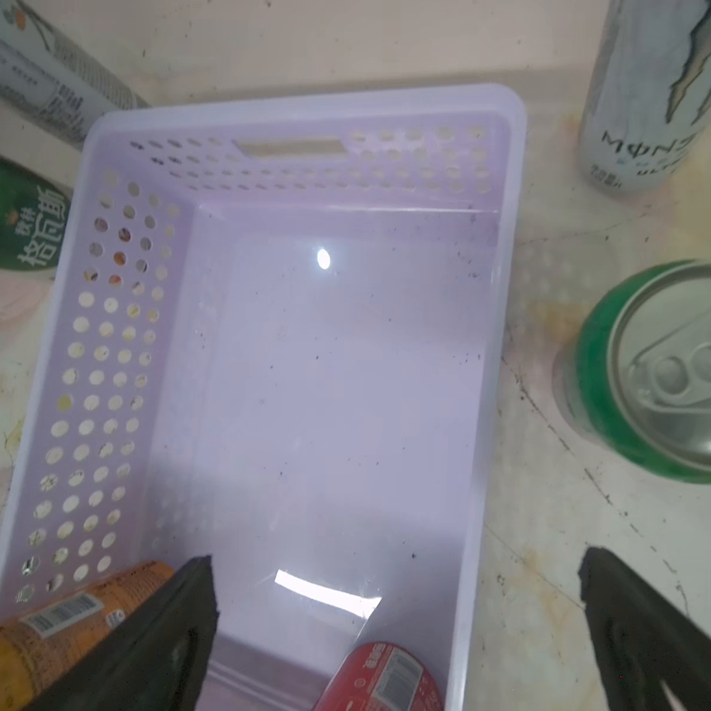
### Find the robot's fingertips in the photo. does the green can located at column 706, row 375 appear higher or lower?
Higher.

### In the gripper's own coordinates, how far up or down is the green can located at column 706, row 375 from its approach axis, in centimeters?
Up: 3.2 cm.

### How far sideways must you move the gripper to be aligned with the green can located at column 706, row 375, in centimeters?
Right: 8.6 cm.

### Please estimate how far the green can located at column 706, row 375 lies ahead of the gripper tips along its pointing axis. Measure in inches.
1.3 in.

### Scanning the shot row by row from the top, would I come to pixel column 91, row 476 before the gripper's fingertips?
Yes.

